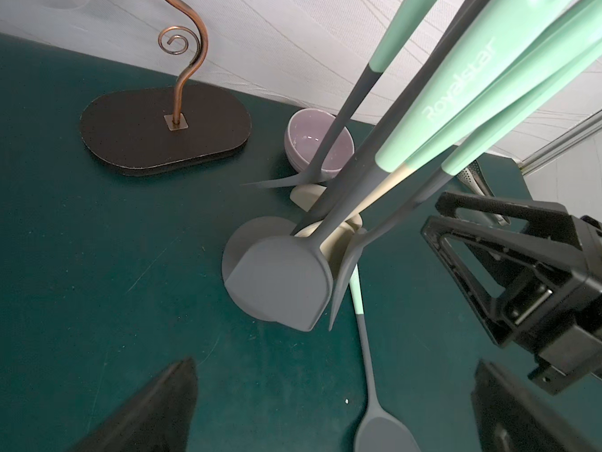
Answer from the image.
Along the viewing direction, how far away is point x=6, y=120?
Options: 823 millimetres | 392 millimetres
392 millimetres

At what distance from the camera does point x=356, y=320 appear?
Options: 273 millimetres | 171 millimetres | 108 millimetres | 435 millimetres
435 millimetres

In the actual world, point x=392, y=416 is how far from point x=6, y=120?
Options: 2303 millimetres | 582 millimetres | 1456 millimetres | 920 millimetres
582 millimetres

